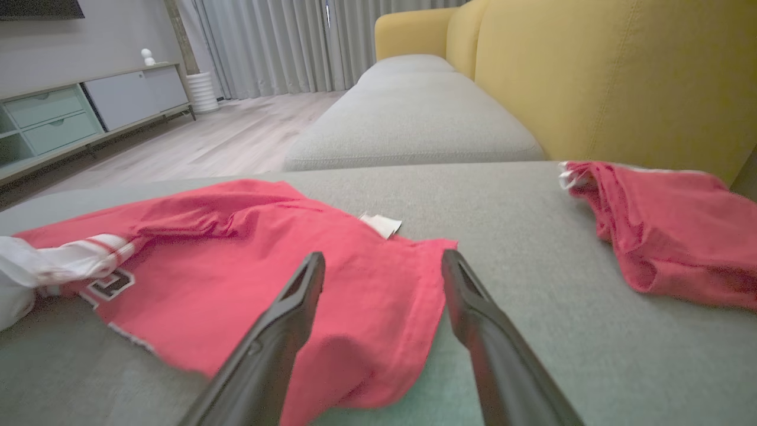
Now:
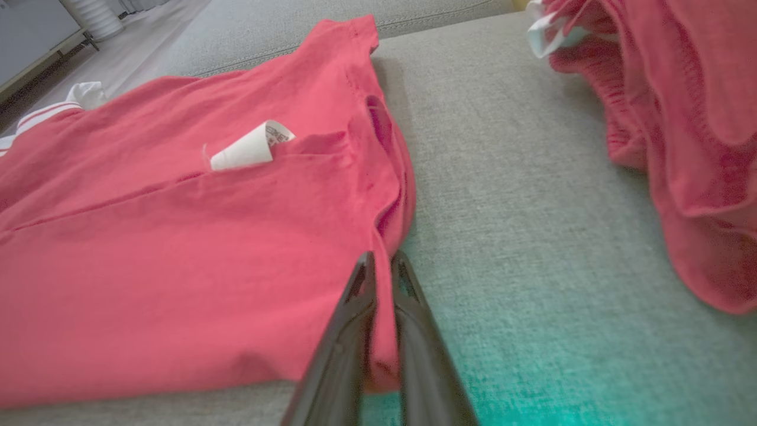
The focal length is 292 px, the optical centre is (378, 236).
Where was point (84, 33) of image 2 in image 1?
[189, 106]
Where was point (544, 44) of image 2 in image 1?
[566, 183]
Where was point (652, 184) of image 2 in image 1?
[613, 244]
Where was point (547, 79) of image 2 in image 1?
[567, 199]
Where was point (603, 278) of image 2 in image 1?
[592, 279]
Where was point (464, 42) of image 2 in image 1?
[518, 174]
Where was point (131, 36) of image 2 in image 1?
[225, 115]
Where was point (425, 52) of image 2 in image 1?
[496, 176]
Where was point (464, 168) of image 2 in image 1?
[526, 231]
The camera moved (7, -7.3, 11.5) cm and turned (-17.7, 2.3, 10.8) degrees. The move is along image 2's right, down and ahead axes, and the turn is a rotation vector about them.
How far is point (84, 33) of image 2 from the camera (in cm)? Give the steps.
In image 1: (189, 106)
Lens distortion: too large to triangulate
Depth by eye: about 198.7 cm
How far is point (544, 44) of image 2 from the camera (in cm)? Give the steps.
In image 1: (566, 183)
Lens distortion: small
With the camera's turn undone = (566, 183) rotated by (17.7, -2.3, -10.8) degrees = (550, 45)
Shift in x = 550 - 544 = 6 px, too small to triangulate
Depth by eye: about 12.5 cm
